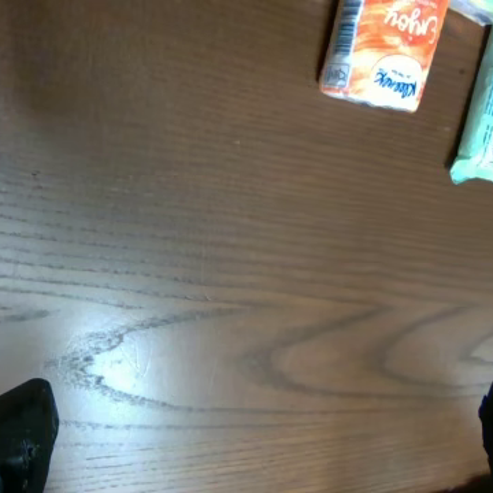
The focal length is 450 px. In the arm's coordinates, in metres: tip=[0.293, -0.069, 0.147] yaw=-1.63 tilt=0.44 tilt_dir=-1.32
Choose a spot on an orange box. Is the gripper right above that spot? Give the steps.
Orange box: pixel (388, 29)
Going straight down, the gripper lands at: (140, 222)
Offset right in the image: about 0.122 m
Offset up in the image: about 0.094 m
Image right, in the arm's axes = (cos(yaw), sin(yaw)) = (cos(-1.63), sin(-1.63)) = (-0.059, -0.998)
Image up, in the arm's axes = (-sin(yaw), cos(yaw)) = (0.998, -0.059)
Move = offset right * image right + offset up * image up = 0.122 * (-0.059, -0.998) + 0.094 * (0.998, -0.059) = (0.087, -0.127) m
Goal = tip + move = (0.293, -0.069) + (0.087, -0.127) = (0.380, -0.196) m
Distance to move = sqrt(0.087^2 + (-0.127)^2) = 0.154 m
Lined up (within 0.02 m)? 0.154 >= 0.02, so no
